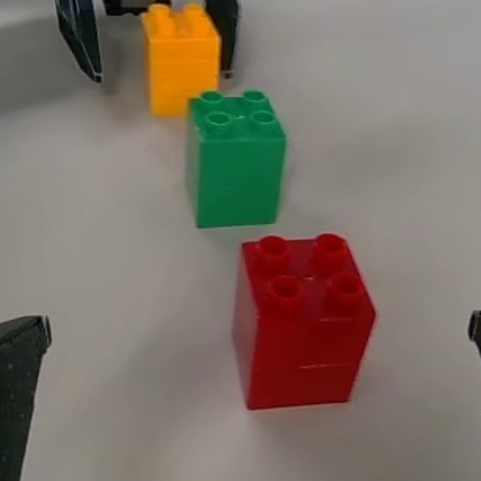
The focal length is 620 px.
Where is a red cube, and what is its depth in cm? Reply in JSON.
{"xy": [304, 318], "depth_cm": 15.3}
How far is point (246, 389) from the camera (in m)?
0.172
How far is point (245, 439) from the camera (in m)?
0.172
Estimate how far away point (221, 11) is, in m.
0.313
